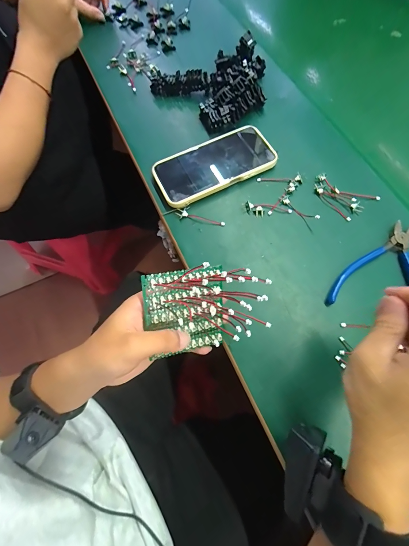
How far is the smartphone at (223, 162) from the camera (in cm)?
38.8
